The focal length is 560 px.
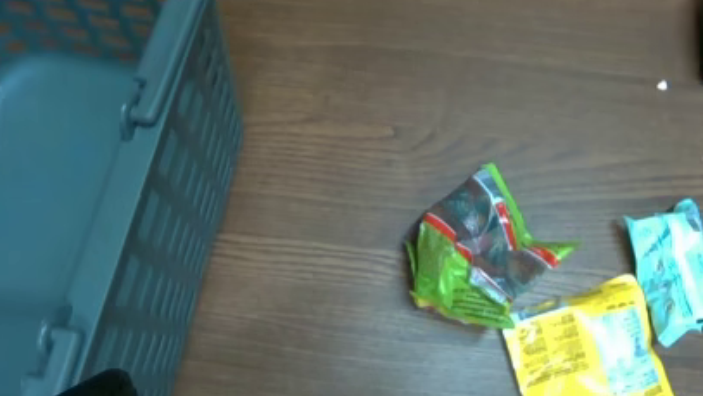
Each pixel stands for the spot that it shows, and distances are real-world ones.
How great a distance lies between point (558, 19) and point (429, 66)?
155mm

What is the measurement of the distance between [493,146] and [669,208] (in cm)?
18.5

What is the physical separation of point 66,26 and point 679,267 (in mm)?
570

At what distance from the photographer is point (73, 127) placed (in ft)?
1.770

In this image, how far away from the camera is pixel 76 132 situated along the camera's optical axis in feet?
1.766

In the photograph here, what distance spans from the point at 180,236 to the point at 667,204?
444 mm

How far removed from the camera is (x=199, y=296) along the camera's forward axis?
51.3 centimetres

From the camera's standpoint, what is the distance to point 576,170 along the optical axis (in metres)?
0.533

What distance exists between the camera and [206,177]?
0.414 m

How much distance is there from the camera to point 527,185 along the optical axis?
0.530 m

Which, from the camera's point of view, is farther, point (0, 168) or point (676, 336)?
point (0, 168)

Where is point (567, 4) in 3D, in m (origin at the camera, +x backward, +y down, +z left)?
(-0.588, -0.212, -0.236)

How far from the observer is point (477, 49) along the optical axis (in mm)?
576

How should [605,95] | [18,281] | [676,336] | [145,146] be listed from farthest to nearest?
[605,95], [18,281], [676,336], [145,146]

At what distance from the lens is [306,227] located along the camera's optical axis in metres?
0.528

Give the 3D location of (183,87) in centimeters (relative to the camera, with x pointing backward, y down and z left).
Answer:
(-31.8, -6.0, 8.9)

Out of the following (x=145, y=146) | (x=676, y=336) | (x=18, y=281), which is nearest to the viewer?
(x=145, y=146)

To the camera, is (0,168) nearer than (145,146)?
No

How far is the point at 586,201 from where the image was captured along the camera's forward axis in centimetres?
52.3

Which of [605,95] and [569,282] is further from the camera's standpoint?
[605,95]

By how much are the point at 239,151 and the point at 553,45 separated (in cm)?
34.0

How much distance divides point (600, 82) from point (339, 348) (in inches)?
14.79

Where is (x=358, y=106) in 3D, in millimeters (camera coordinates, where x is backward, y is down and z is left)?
(-561, -91, -9)
